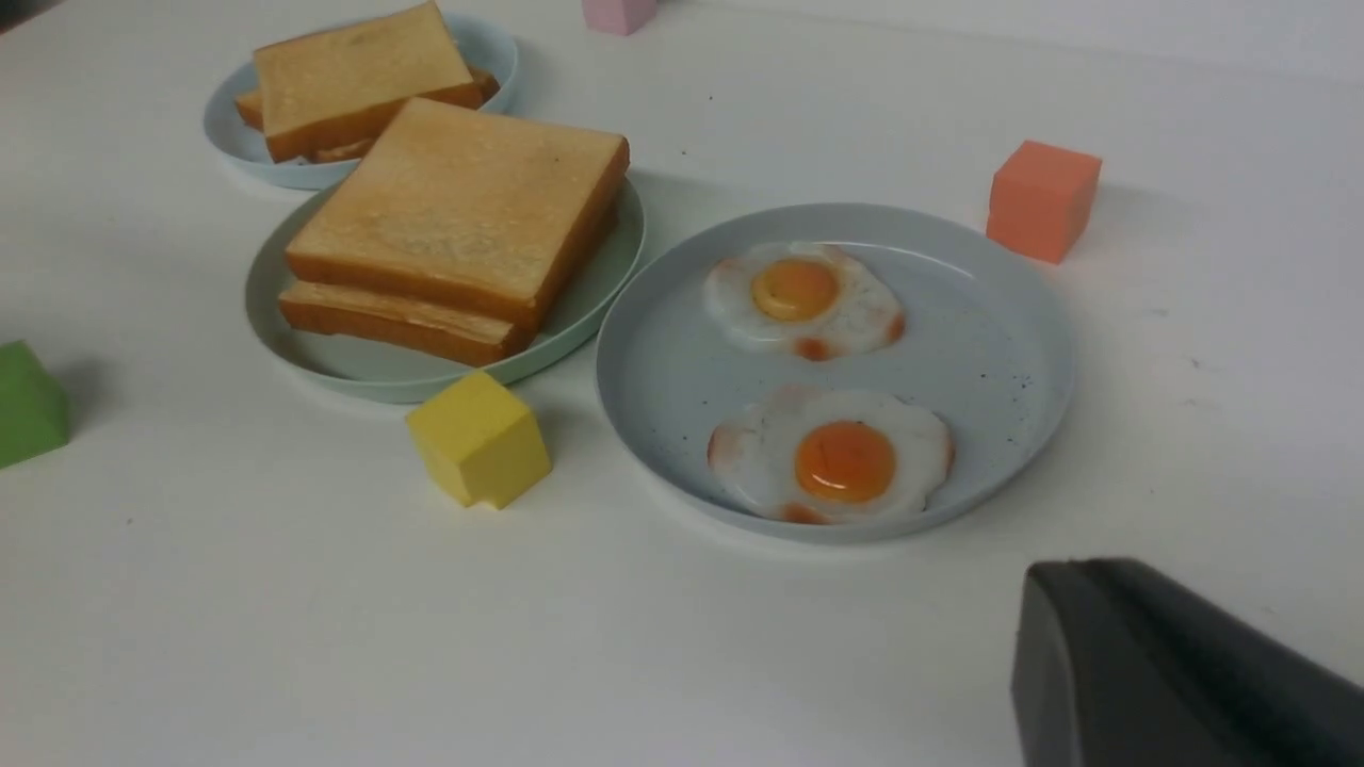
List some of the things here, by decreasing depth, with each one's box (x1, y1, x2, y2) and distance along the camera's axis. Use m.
1. light blue plate: [202, 14, 519, 190]; 0.617 m
2. bread slice: [234, 66, 501, 131]; 0.579 m
3. bread slice: [254, 0, 483, 162]; 0.546 m
4. light green plate: [245, 179, 646, 404]; 0.431 m
5. bread slice: [286, 99, 629, 330]; 0.431 m
6. fried egg: [703, 242, 906, 361]; 0.416 m
7. orange cube: [986, 141, 1102, 263]; 0.415 m
8. bread slice: [279, 281, 533, 366]; 0.411 m
9. green cube: [0, 341, 69, 469]; 0.402 m
10. gray round plate: [597, 203, 1075, 543]; 0.397 m
11. fried egg: [707, 385, 955, 524]; 0.359 m
12. yellow cube: [406, 371, 551, 509]; 0.346 m

